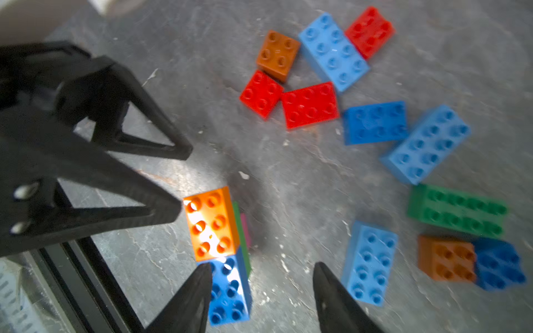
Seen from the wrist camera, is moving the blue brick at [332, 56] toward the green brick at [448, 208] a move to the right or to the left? right
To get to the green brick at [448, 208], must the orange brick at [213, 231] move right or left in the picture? right
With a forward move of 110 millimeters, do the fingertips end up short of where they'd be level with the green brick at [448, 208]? no
